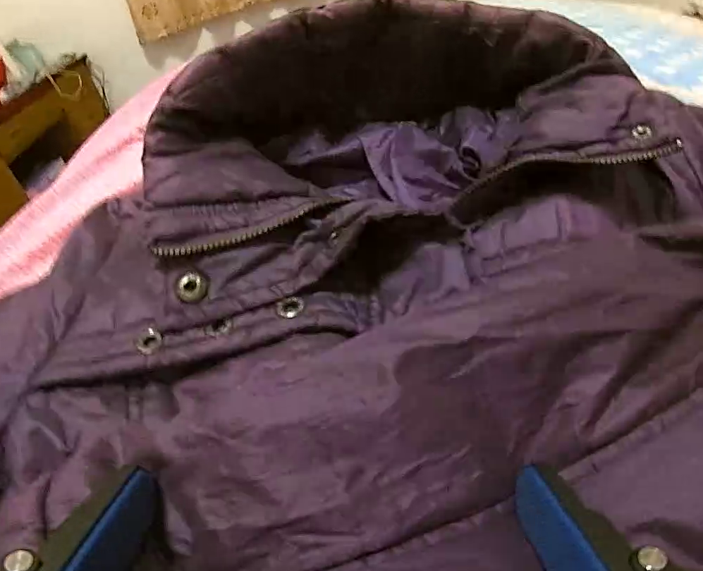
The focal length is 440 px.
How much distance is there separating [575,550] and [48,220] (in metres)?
0.37

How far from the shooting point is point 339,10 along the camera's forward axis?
15.7cm

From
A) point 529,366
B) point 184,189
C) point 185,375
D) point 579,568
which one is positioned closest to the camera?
point 579,568

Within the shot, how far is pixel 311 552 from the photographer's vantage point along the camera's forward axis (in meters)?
0.09

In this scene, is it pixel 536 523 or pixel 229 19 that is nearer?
pixel 536 523

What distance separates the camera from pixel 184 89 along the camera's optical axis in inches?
6.27

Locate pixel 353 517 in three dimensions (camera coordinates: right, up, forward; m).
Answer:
(0.001, -0.054, 0.091)

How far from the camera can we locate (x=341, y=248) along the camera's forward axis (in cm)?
13.6

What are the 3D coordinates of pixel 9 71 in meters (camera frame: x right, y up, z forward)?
(-1.311, 0.919, 1.155)

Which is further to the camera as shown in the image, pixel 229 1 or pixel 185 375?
pixel 229 1

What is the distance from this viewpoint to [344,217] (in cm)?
14.2

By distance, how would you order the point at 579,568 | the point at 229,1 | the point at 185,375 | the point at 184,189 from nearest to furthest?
the point at 579,568 → the point at 185,375 → the point at 184,189 → the point at 229,1

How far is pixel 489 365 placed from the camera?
106 millimetres

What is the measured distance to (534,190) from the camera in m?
0.14

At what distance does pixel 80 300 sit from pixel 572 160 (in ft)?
0.62

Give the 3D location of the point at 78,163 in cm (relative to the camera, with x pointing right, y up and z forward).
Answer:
(-28.8, 14.2, 38.7)

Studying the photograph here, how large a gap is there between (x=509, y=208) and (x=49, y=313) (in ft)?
0.59

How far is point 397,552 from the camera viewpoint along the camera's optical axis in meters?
0.09

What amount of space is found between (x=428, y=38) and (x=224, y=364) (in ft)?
0.51

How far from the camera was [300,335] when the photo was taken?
0.418 feet

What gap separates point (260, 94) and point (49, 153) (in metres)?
1.63

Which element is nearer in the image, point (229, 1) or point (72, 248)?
point (72, 248)
